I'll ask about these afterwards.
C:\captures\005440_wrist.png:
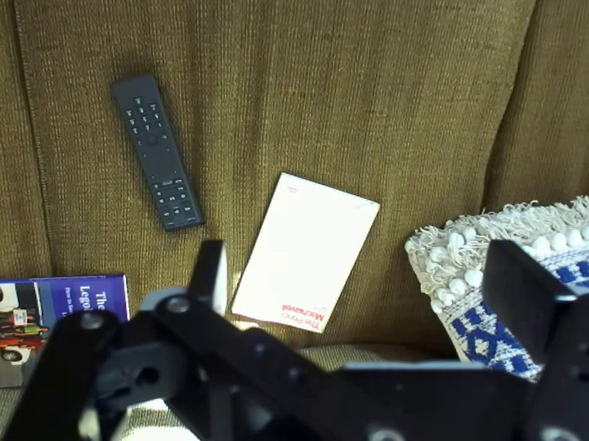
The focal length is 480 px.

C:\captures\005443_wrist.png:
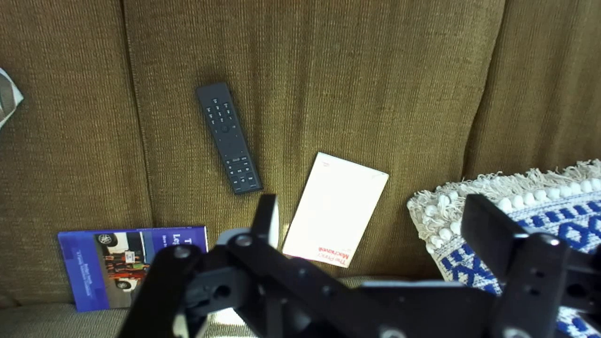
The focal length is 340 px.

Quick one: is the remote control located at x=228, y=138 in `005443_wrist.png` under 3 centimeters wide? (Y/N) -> N
